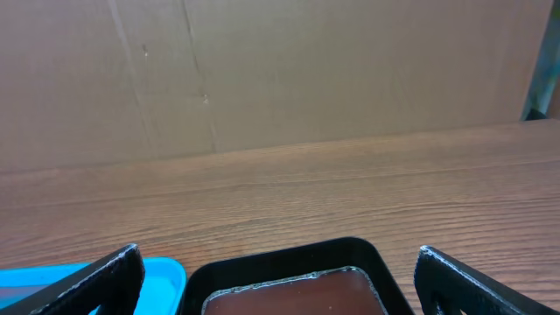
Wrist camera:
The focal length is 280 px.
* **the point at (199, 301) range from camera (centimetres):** 27
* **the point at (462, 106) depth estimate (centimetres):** 59
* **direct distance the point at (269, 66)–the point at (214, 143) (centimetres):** 21
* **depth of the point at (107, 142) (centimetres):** 66
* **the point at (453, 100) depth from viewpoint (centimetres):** 59
